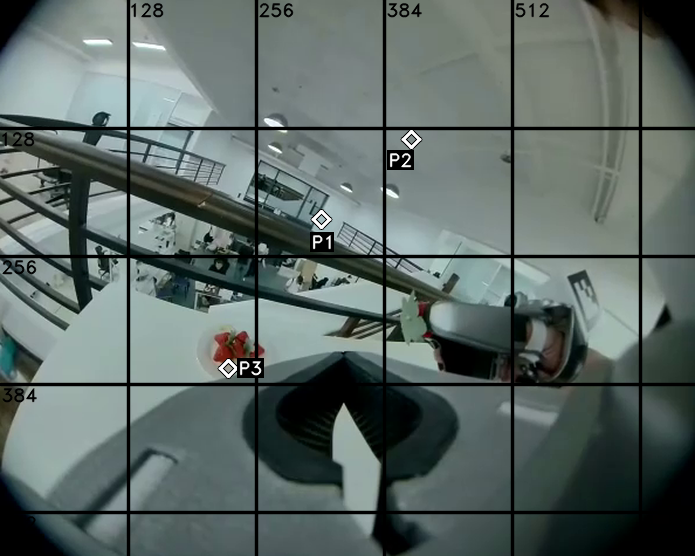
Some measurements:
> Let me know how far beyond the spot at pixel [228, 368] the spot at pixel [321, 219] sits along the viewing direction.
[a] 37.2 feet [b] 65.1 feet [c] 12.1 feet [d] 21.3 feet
[d] 21.3 feet
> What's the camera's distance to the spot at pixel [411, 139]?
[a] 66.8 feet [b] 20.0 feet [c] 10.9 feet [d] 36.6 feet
[c] 10.9 feet
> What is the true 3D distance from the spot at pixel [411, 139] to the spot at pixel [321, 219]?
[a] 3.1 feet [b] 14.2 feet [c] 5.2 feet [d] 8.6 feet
[b] 14.2 feet
